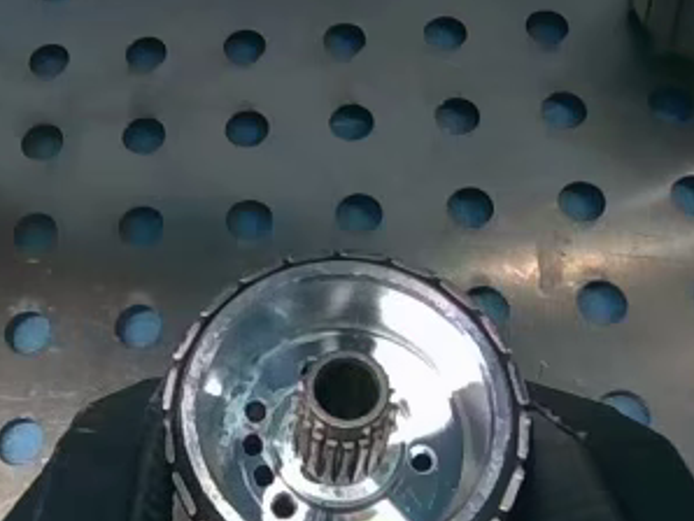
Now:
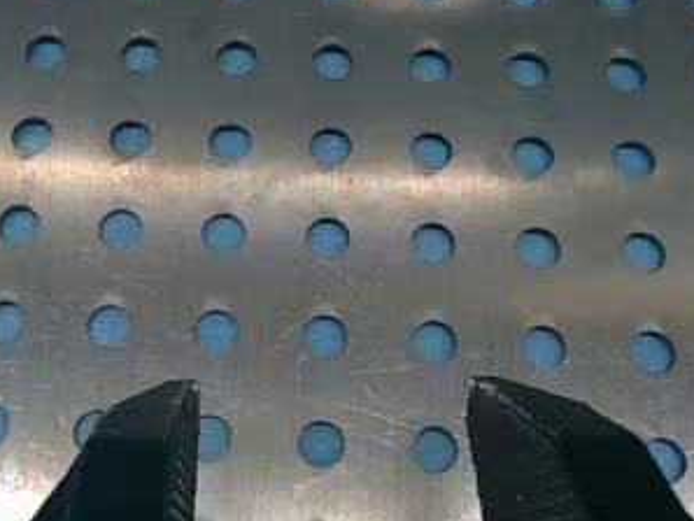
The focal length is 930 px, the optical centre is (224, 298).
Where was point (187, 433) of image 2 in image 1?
on the gripper
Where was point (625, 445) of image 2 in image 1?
on the gripper
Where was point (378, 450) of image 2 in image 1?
out of view
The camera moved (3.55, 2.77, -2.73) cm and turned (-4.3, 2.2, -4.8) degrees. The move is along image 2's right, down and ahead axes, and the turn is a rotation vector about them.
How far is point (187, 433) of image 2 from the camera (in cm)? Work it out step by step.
Same point in image 1: it moves with the camera, so can't triangulate
Estimated depth ~ 8.9 cm
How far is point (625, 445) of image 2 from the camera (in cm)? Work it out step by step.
Same point in image 1: it moves with the camera, so can't triangulate
Estimated depth ~ 7.8 cm
